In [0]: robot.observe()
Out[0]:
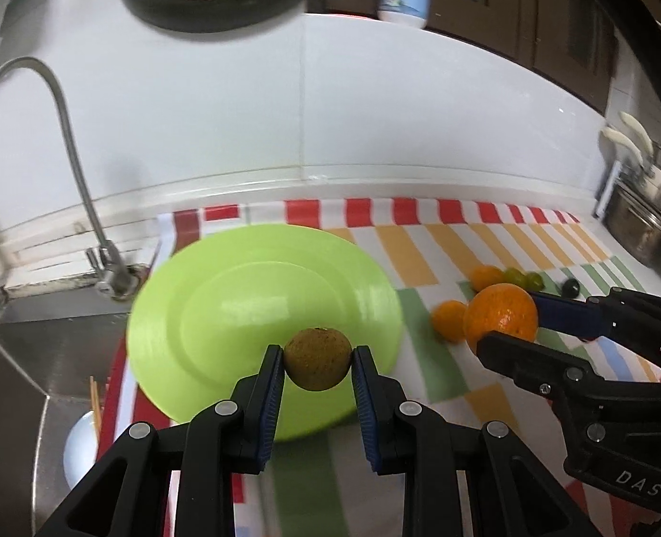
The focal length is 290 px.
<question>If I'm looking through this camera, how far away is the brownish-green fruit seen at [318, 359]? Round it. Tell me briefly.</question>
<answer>Close to 0.11 m.</answer>
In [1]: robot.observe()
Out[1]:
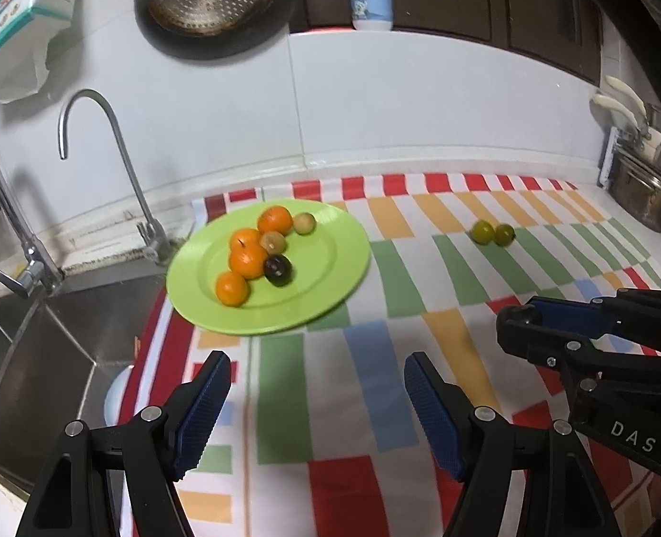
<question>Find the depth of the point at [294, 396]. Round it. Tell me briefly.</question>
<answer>Estimated at 0.20 m.</answer>
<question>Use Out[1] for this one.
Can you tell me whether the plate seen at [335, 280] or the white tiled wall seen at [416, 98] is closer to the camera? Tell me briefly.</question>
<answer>The plate is closer.</answer>
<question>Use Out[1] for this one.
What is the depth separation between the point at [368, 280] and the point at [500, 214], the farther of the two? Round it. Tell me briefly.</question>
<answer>by 0.09 m</answer>
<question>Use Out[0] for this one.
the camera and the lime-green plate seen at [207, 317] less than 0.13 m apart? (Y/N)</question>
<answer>N</answer>
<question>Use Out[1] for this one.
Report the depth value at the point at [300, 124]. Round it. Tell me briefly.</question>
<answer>About 0.39 m.</answer>
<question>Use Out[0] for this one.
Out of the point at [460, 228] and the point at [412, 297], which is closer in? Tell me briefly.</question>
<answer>The point at [412, 297].</answer>
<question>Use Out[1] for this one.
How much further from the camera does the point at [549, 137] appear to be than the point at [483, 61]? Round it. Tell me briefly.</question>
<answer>About 0.09 m.</answer>
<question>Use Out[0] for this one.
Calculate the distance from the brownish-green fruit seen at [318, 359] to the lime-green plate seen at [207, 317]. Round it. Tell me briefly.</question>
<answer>That's roughly 0.15 m.</answer>
